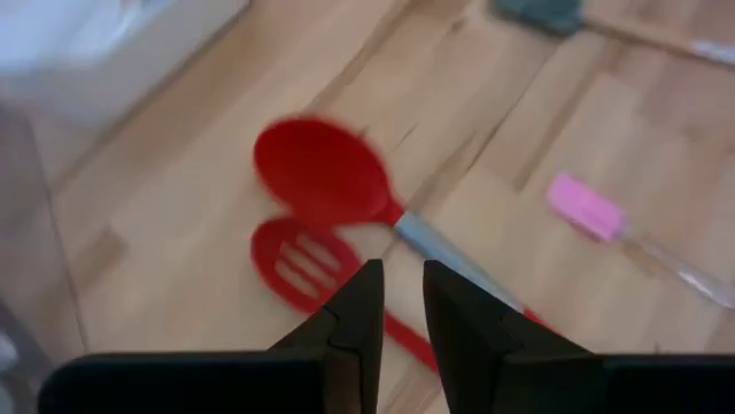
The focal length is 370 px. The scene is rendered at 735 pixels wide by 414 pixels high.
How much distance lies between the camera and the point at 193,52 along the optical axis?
0.290 metres

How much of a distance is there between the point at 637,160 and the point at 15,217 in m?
0.471

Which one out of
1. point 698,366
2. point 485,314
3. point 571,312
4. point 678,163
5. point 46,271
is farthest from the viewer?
point 678,163

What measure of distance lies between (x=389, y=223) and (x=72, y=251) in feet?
0.700

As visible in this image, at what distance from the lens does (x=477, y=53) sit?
1.067ft

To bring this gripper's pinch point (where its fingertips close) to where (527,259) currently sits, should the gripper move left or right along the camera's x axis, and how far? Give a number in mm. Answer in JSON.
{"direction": "right", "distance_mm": 108}

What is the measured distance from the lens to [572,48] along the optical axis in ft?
1.112

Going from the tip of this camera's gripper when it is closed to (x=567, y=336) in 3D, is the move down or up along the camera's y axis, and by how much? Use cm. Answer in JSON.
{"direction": "down", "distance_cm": 7.2}

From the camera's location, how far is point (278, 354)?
0.037m

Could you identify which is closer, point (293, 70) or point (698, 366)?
point (698, 366)

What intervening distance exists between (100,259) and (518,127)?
12.85 inches

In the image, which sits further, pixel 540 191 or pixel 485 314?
pixel 540 191

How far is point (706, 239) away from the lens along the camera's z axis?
30.2 cm

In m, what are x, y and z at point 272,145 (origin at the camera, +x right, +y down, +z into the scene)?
(-0.061, -0.040, 0.231)

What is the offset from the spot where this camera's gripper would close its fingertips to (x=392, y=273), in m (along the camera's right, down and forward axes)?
(0.005, 0.026, 0.156)

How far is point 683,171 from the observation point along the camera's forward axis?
1.041 ft

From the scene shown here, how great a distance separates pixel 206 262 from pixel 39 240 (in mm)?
107

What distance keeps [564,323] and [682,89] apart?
255 millimetres

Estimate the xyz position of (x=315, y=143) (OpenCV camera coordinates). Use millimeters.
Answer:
(-35, -42, 235)

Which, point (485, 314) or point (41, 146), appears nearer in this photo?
point (485, 314)

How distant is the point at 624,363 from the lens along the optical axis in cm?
3.5

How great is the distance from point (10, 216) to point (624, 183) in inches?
17.89

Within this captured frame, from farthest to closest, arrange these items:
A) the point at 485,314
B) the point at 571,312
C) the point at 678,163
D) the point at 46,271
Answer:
1. the point at 678,163
2. the point at 571,312
3. the point at 46,271
4. the point at 485,314

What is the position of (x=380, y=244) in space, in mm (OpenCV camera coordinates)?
(7, 25, 270)

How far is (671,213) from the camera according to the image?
0.999 feet

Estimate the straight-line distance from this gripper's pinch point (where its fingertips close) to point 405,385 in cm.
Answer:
16.9

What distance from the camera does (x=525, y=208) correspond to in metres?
0.291
